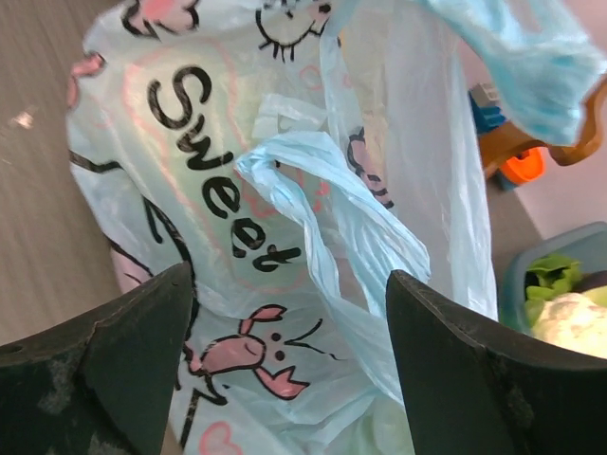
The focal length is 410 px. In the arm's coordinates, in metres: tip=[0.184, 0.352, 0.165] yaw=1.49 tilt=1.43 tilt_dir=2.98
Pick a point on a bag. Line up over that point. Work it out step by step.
Bag: pixel (316, 82)
Going straight down, the gripper lands at: (197, 336)
Gap right in the picture ≈ 0.014 m
Gap up in the picture ≈ 0.107 m
Picture right, in the arm's axes = (cos(yaw), sin(yaw)) = (cos(1.49), sin(1.49)) = (0.081, 0.997)
Picture up, in the arm's axes = (-sin(yaw), cos(yaw)) = (-0.997, 0.081)
Move = gap right × picture right + gap up × picture up = 0.014 × (0.081, 0.997) + 0.107 × (-0.997, 0.081) = (-0.106, 0.023) m
Target = tip + move = (0.184, 0.352) + (-0.106, 0.023) = (0.078, 0.375) m
Length of the move = √((-0.106)² + 0.023²) = 0.108 m
Lined up already (within 0.02 m)? 0.108 ≥ 0.02, so no
